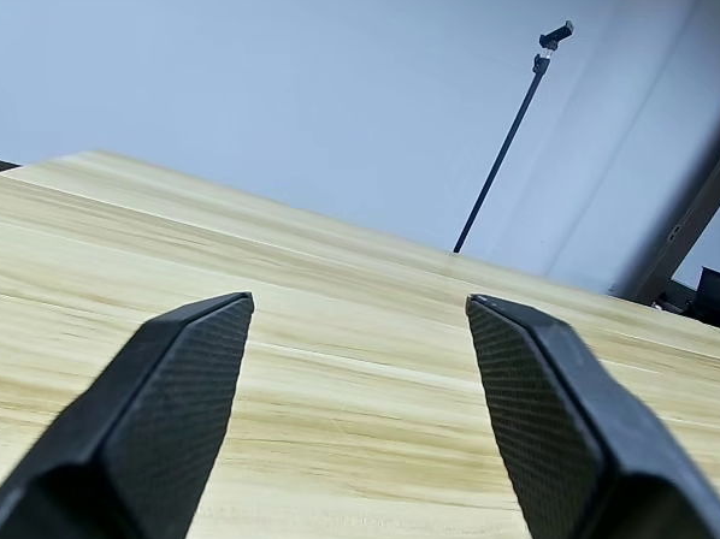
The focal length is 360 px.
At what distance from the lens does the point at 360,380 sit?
351 mm

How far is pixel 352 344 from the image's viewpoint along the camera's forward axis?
0.40 m

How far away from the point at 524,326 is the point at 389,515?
8.75 inches

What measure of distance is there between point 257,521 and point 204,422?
0.578ft

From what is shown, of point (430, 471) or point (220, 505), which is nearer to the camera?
point (220, 505)

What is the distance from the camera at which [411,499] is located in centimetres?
24.9

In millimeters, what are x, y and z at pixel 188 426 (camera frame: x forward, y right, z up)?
(68, -32, -30)

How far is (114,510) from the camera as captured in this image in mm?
50

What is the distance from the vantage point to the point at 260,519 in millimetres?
208

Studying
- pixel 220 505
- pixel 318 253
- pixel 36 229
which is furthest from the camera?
pixel 318 253

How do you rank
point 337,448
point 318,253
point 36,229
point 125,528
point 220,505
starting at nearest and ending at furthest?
1. point 125,528
2. point 220,505
3. point 337,448
4. point 36,229
5. point 318,253

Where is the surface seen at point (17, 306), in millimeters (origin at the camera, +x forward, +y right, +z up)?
(300, -278, -30)

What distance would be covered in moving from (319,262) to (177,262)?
0.21m

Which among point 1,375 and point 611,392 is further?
point 1,375

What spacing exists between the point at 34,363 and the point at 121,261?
0.17 m

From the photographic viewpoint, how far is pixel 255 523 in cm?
20.5

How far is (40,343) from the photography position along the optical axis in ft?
0.90

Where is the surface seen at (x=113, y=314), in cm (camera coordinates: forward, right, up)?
(32.8, -21.8, -4.0)

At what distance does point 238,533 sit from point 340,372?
0.17m

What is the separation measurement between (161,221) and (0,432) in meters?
0.38

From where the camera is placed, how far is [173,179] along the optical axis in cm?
73.5

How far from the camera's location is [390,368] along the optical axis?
1.258ft

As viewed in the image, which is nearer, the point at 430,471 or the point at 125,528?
the point at 125,528
